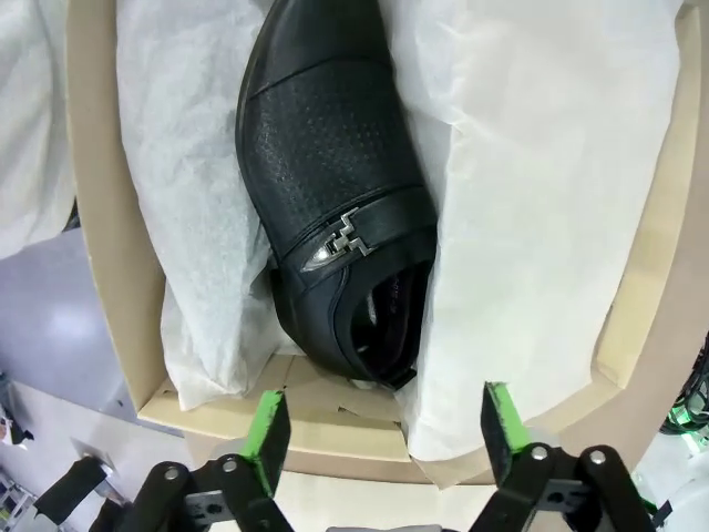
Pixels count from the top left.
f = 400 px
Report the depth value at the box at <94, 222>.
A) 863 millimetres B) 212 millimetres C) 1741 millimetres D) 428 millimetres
B) 212 millimetres
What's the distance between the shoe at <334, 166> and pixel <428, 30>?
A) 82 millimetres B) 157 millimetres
A) 82 millimetres
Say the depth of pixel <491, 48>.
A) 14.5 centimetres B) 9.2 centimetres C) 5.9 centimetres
A) 14.5 centimetres
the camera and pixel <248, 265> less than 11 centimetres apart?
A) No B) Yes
A) No
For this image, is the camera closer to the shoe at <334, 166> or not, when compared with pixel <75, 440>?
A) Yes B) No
A) Yes
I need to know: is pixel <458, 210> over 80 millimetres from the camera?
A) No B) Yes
B) Yes
